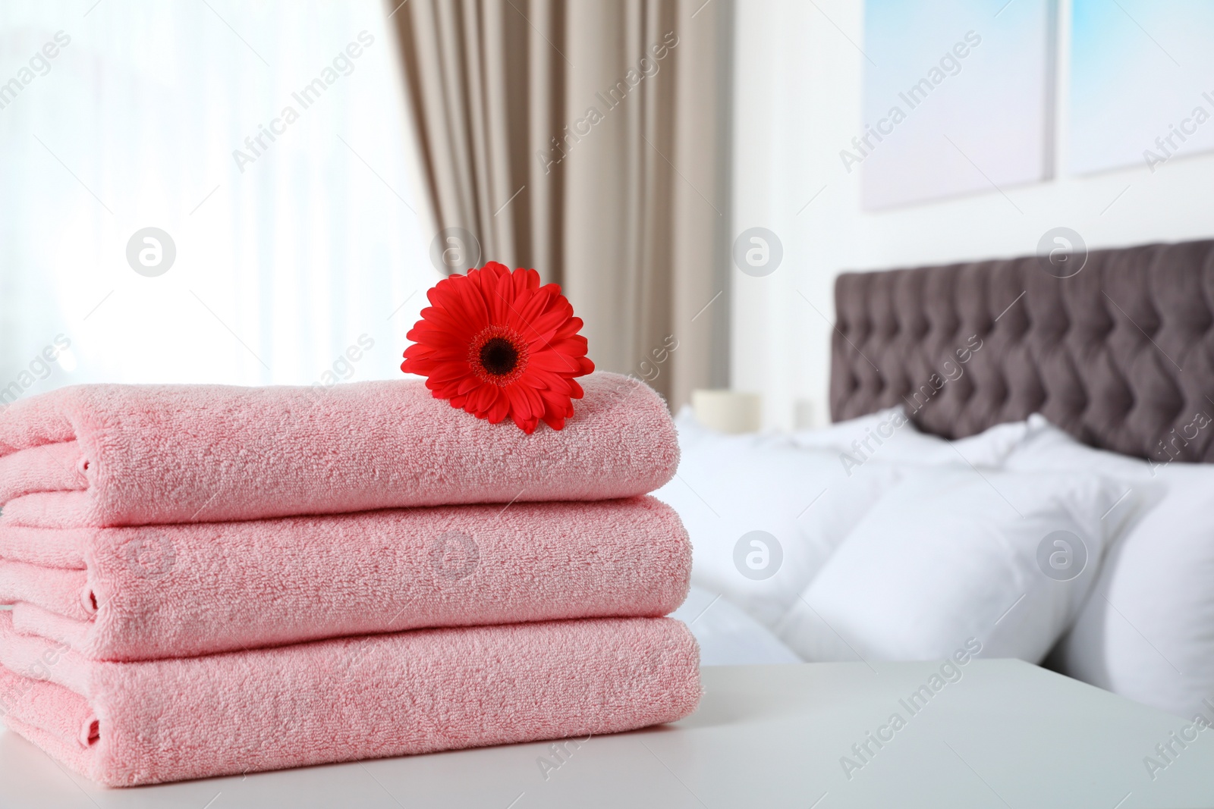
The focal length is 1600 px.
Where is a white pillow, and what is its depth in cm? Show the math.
Pixel: (957, 568)
Opposite edges: (777, 628), (1120, 493)
Apparent size = √((1120 − 777)² + (628 − 493)²) = 369 px
True size ≈ 58.0 cm
Depth = focal length × true size / apparent size = 1600 × 58.0 / 369 = 251.5 cm
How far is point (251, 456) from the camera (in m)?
1.483
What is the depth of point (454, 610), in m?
1.553
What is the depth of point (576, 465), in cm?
157.2
